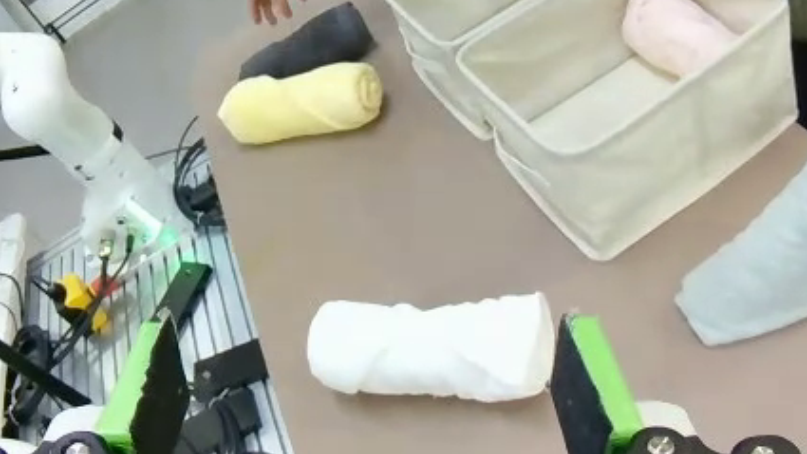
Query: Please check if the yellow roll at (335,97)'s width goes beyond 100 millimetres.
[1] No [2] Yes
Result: [1] No
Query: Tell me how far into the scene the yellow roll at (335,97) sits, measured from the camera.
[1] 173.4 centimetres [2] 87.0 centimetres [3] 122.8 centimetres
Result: [2] 87.0 centimetres
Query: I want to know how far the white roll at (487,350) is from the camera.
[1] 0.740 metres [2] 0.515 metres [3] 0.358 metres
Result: [2] 0.515 metres
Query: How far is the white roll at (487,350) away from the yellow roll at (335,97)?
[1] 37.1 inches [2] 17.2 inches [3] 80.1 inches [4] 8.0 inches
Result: [2] 17.2 inches
